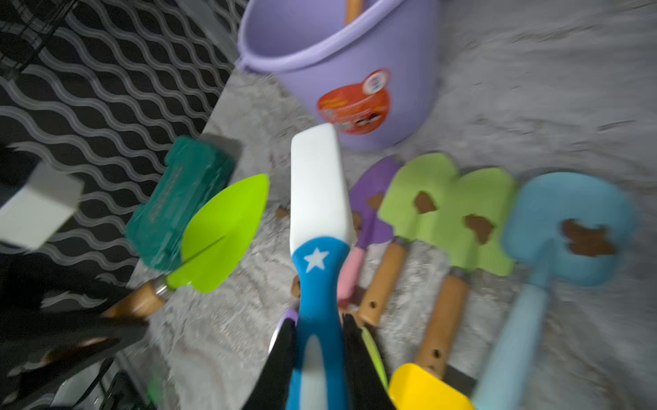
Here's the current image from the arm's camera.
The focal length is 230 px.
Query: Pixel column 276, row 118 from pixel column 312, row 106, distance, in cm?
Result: 23.0
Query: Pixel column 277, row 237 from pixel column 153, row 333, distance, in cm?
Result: 30.1
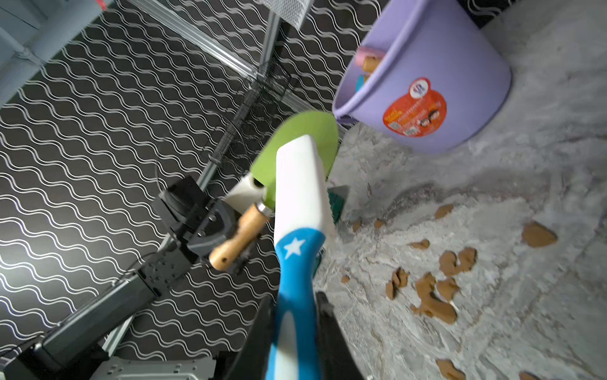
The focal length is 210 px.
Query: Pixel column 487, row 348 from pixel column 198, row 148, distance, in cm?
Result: 78.3
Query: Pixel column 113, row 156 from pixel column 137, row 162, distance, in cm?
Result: 6.3
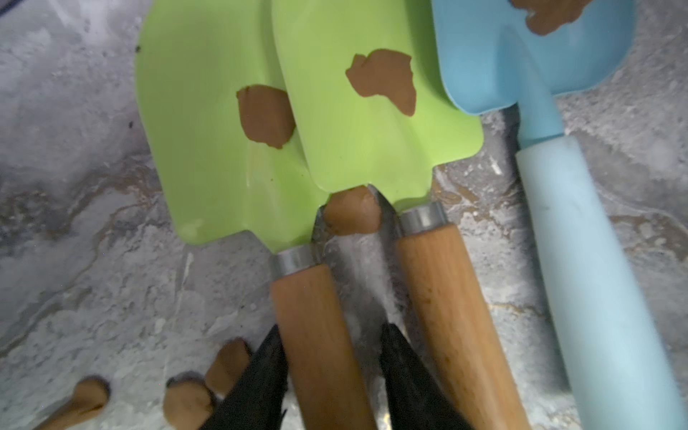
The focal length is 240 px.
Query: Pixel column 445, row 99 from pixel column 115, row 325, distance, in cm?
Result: 15.8
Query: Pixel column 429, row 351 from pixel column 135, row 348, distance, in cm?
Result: 11.6
